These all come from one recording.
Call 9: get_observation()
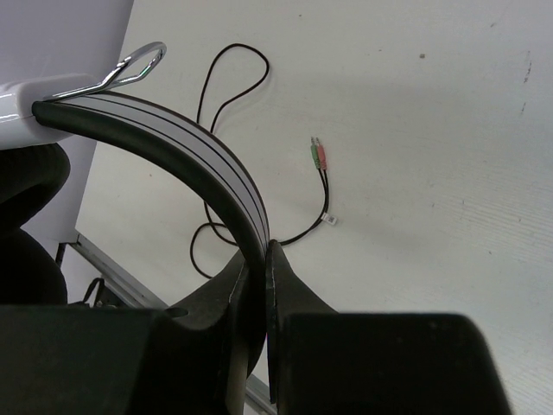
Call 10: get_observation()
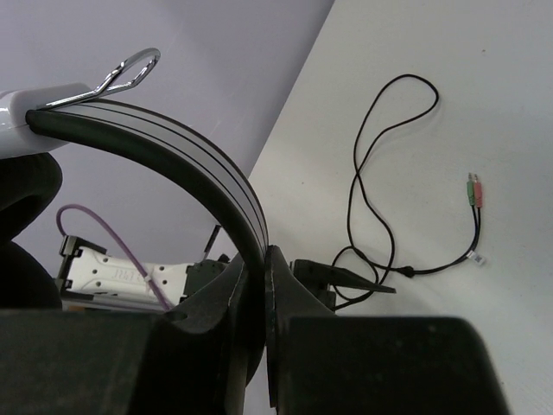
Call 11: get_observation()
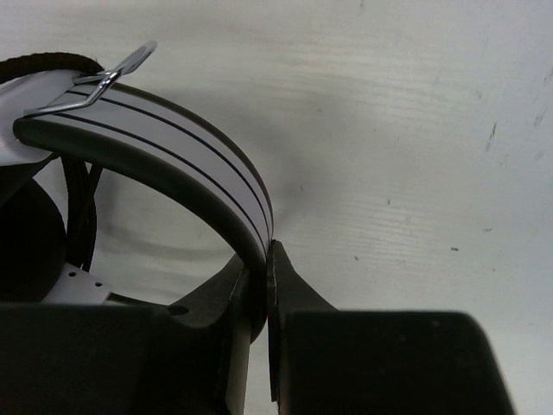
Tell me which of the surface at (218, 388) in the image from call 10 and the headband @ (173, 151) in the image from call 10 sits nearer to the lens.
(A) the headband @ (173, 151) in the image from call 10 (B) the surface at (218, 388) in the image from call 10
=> B
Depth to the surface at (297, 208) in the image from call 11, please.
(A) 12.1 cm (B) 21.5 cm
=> B
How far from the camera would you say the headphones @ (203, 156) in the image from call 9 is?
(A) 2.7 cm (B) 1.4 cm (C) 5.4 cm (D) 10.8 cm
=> D
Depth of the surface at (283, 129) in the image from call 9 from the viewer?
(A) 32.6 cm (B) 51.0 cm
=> B
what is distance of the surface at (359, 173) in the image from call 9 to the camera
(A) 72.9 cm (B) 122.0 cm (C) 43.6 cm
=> C
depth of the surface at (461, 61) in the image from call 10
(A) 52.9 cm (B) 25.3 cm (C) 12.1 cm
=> A
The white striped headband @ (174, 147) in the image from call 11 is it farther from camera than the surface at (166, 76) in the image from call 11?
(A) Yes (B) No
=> B
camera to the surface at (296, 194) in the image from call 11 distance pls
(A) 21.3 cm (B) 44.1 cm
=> A
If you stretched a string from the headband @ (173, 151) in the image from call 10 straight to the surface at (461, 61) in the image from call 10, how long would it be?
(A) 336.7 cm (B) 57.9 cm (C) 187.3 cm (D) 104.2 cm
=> B
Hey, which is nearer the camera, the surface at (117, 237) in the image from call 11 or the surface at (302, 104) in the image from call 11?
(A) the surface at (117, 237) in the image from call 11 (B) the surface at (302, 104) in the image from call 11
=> B
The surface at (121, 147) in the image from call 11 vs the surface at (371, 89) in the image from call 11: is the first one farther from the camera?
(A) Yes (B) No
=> B
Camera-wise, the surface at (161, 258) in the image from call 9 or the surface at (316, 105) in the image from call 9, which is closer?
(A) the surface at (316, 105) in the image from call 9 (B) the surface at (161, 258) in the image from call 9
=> A
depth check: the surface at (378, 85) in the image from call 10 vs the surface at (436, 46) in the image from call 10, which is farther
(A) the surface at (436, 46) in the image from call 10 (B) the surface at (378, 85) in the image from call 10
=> B
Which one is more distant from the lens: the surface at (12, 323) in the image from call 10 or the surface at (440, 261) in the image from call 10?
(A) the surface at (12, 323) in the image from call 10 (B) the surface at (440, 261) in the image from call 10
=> B
